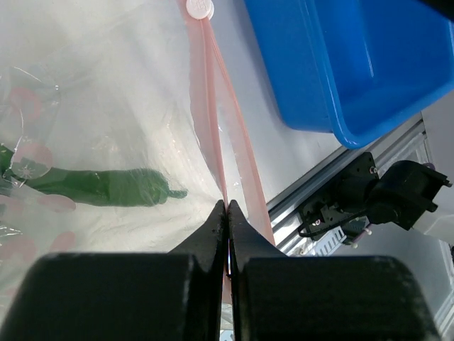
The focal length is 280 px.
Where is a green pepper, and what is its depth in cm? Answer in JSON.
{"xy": [99, 186], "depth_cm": 30.5}
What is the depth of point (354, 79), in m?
0.511
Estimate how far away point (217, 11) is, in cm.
37.0
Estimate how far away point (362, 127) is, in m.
0.357
